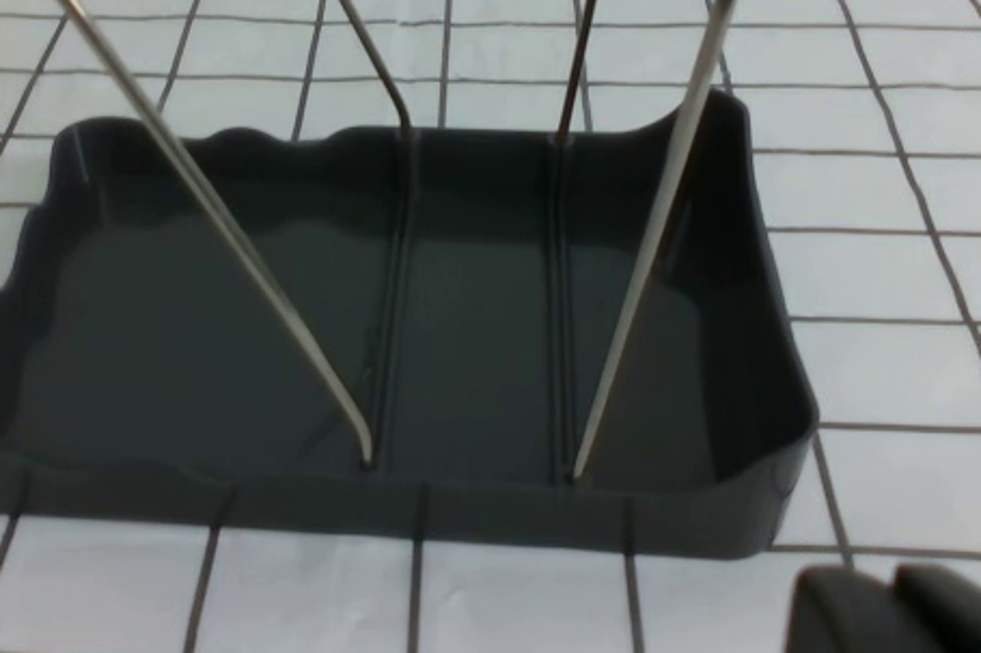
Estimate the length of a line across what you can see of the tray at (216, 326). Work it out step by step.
Physical span ≈ 22.0 cm
Edges: (7, 279), (790, 330)
Span in pixels = √((790 - 7)² + (330 - 279)²) = 785 px
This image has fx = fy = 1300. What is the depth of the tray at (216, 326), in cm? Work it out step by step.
Distance from the camera = focal length × physical span / span in pixels = 1300 × 22.0 / 785 = 36.4 cm
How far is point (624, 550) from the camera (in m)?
0.314
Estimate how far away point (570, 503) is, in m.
0.304
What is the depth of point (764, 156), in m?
0.439
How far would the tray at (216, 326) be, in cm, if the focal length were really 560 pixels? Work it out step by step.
Distance from the camera = focal length × physical span / span in pixels = 560 × 22.0 / 785 = 15.7 cm
